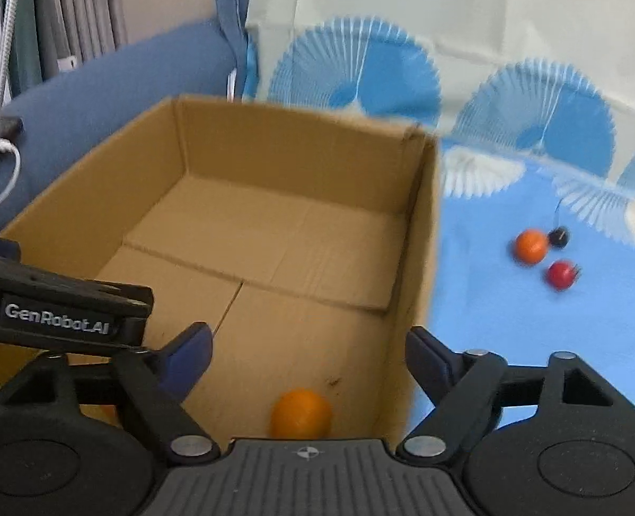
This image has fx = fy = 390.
the open cardboard box at pixel 68,211 z-depth = 11.1 inches.
d(the blue patterned cloth at pixel 550,338, pixel 584,314) = 2.4 inches.
distance from camera to pixel 619,44 = 15.6 inches.
